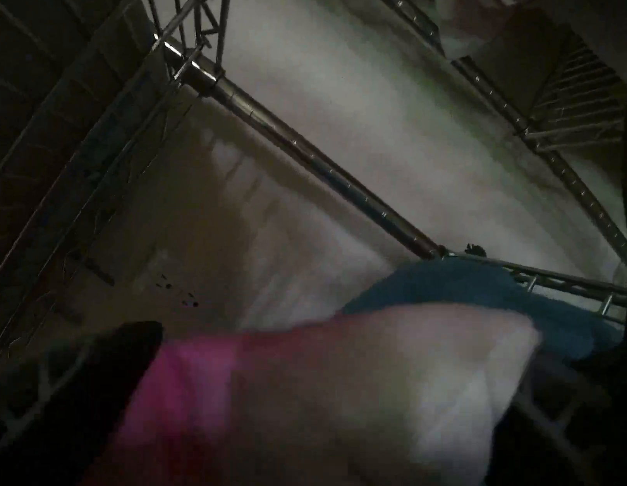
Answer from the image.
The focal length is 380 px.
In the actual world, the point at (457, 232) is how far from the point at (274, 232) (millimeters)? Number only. 290
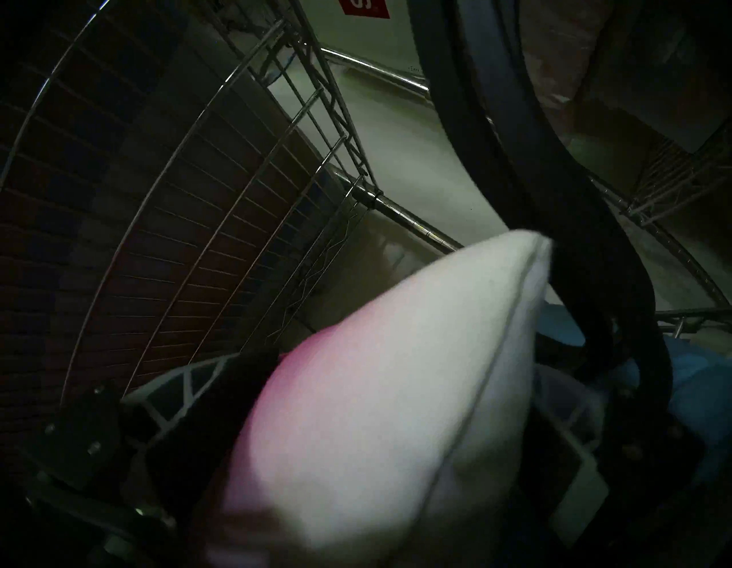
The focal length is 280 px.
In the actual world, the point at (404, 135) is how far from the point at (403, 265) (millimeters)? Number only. 275
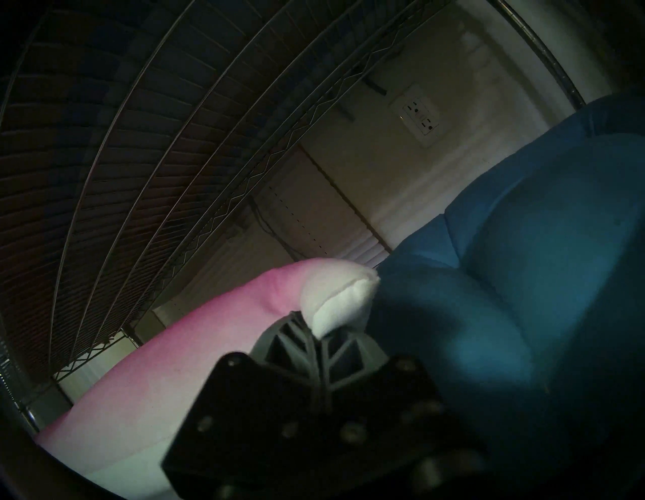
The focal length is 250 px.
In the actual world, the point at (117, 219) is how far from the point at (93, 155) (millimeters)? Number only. 126
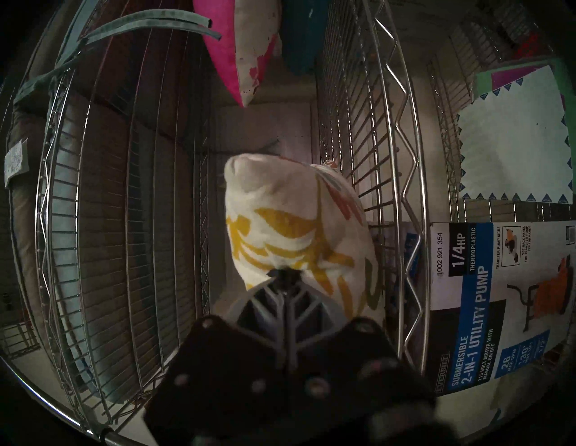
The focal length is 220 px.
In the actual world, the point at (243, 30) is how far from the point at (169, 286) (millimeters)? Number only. 508
